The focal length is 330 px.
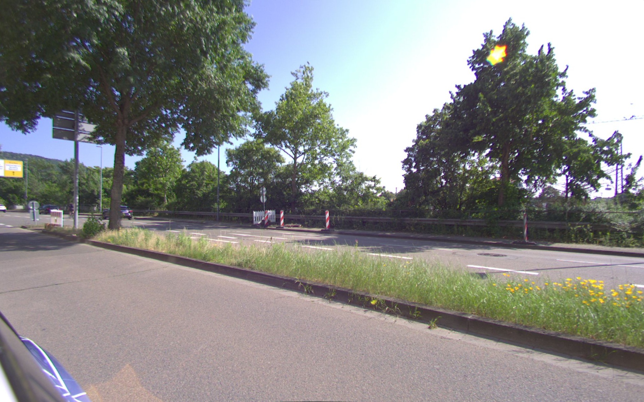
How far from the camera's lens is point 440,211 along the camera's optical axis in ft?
67.5

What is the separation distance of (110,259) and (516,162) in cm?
1990

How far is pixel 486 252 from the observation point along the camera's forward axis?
1167cm

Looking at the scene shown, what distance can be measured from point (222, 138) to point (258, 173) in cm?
1875

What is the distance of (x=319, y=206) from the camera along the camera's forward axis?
1051 inches

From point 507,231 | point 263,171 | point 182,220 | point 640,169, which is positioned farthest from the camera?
point 182,220

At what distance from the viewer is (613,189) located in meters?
18.3

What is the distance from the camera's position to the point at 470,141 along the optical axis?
16412 mm

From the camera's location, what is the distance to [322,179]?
32579mm

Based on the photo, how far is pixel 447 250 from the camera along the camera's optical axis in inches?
483

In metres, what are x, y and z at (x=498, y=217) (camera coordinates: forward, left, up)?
(15.57, -8.47, -0.79)

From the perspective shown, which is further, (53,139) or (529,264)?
(53,139)

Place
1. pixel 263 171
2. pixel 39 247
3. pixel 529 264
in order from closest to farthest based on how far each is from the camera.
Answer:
pixel 529 264, pixel 39 247, pixel 263 171

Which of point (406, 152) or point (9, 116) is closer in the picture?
point (9, 116)

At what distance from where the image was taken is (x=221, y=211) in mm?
36725

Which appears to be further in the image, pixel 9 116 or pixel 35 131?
pixel 35 131

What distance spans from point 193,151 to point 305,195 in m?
15.1

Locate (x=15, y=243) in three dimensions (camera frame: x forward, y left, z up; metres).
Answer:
(13.61, 12.26, -1.73)

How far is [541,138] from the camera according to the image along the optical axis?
1738 centimetres

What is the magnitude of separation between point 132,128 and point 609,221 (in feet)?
73.5

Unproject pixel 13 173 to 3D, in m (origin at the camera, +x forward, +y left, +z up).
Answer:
(47.51, 43.06, 3.63)

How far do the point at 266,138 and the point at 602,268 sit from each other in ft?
70.2

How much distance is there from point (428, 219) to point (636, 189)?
10.4m
